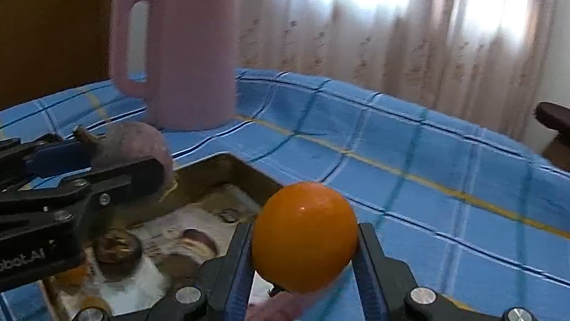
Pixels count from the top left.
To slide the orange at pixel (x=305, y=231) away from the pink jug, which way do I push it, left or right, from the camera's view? right
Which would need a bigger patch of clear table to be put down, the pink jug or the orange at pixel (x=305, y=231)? the pink jug
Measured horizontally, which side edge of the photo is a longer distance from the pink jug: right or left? right
